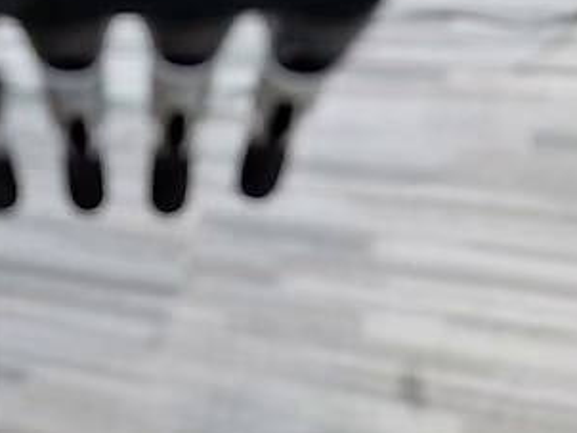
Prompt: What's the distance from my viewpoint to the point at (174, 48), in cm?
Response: 12.0cm from the camera.

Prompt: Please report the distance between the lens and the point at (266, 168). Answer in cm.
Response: 15.9cm or so.

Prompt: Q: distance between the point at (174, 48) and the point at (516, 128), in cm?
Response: Approximately 84.8cm.

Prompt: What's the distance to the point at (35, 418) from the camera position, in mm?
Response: I'd say 639mm.

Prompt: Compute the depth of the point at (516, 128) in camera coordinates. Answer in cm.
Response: Approximately 90.7cm.

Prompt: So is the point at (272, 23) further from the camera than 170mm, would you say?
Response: no

